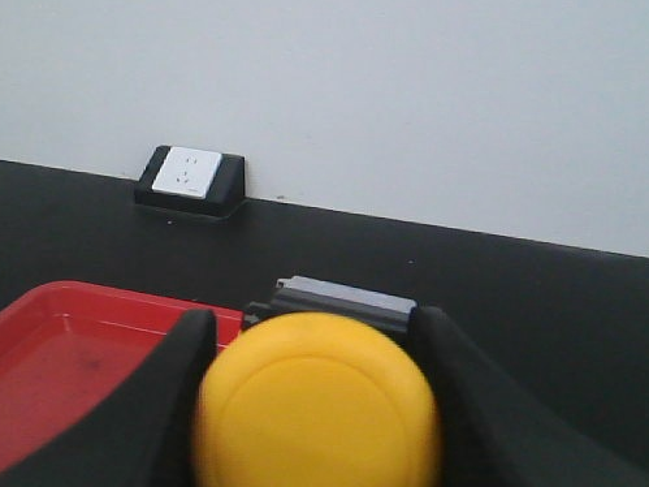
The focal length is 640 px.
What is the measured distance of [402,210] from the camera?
95.8 cm

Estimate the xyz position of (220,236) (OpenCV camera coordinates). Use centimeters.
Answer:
(-14.3, -1.0, 88.5)

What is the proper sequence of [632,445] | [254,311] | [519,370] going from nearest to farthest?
1. [254,311]
2. [632,445]
3. [519,370]

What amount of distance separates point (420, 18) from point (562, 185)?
29.6cm

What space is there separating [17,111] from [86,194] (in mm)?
216

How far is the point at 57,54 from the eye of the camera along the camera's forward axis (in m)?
0.99

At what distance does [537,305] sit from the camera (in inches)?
30.18

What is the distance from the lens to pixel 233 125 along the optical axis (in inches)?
38.14

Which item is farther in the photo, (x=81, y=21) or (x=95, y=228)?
(x=81, y=21)

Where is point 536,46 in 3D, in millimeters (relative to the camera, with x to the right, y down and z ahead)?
(269, -251, 812)

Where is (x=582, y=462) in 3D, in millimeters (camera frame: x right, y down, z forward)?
(28, 24, 74)

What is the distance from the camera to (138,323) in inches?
26.36

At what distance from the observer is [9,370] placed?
0.60 metres

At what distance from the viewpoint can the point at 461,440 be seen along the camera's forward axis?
3.51 inches

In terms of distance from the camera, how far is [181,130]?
99.6 centimetres

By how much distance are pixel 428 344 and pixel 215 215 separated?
0.85 meters

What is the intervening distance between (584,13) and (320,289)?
75.4 centimetres

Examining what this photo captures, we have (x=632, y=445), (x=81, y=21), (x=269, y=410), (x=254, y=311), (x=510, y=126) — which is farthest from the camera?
(x=81, y=21)

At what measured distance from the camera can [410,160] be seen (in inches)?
36.27

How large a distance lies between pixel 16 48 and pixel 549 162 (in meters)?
0.83

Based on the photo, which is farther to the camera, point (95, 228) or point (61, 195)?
point (61, 195)

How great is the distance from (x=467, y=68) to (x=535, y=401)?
81.5cm
